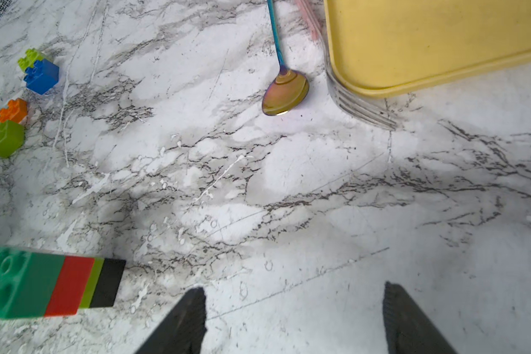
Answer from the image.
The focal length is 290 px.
From the camera's view, to which side is the green toy block at [4, 282] displaced from the gripper, left or right?
left
Is the horizontal gap from the green toy block at [4, 282] to the right edge bigger than half the image width?
yes
